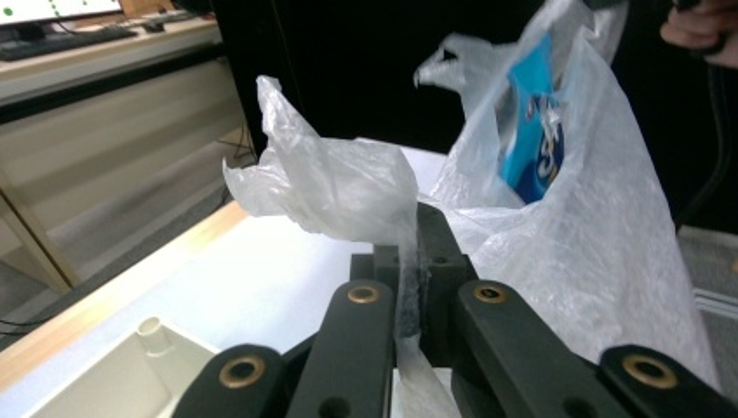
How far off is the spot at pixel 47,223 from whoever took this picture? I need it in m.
about 1.27 m
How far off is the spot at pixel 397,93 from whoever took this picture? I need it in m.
about 1.37 m
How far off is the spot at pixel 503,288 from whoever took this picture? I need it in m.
about 0.07 m
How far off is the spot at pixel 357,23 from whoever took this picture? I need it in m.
about 1.28 m
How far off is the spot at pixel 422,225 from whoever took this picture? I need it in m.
about 0.10 m
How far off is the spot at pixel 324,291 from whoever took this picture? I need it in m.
about 0.42 m
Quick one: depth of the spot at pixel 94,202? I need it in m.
about 1.39 m
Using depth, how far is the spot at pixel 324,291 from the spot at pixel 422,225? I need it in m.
about 0.33 m
